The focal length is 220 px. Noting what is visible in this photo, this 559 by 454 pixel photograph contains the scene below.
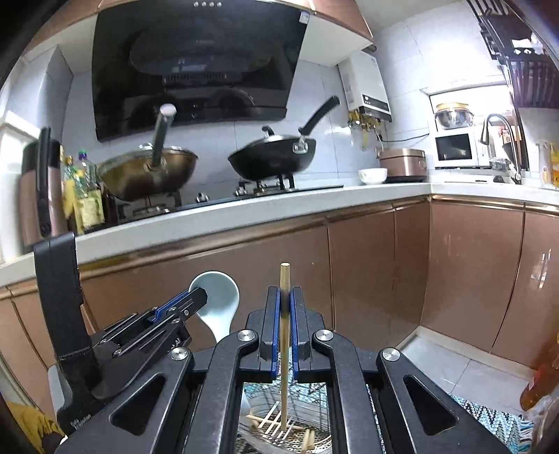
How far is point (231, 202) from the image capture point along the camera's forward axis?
0.408 meters

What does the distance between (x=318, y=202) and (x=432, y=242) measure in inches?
26.53

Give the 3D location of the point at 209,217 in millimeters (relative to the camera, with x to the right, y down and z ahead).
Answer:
(-133, -37, 366)

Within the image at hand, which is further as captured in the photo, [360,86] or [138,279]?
[360,86]

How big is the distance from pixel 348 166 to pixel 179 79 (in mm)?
1058

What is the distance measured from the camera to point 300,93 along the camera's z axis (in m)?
1.044

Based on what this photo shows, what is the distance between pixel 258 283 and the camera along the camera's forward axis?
0.437 m

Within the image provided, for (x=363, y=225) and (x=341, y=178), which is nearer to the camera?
(x=363, y=225)

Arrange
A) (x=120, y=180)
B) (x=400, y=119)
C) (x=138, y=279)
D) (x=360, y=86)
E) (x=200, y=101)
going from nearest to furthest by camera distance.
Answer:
1. (x=138, y=279)
2. (x=120, y=180)
3. (x=200, y=101)
4. (x=360, y=86)
5. (x=400, y=119)

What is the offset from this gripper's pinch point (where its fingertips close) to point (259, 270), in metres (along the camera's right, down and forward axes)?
(-0.052, 0.030, 0.305)

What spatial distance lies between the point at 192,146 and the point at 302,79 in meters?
0.780

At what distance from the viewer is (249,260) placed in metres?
0.420

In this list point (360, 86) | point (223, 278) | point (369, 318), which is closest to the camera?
point (223, 278)

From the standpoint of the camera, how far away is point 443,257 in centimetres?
75.3

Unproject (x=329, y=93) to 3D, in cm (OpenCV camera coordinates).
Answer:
(28.7, -92.2, 112.6)

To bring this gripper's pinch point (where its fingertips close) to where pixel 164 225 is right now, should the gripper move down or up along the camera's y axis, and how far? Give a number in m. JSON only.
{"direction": "up", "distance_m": 0.058}

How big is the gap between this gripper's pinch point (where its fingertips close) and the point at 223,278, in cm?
9.4

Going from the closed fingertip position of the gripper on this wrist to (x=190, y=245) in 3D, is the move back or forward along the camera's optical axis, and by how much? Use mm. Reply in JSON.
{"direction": "forward", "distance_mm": 231}

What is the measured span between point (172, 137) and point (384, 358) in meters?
1.015

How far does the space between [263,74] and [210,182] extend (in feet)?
1.792

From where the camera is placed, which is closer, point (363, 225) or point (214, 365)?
point (214, 365)

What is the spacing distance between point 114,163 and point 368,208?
70.1 centimetres

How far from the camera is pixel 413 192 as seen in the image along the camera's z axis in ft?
2.215

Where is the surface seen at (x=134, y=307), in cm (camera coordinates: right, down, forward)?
(-28.2, 13.0, 31.8)

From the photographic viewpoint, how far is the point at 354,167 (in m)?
1.278

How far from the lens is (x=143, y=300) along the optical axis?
1.069ft

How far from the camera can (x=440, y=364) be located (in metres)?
0.690
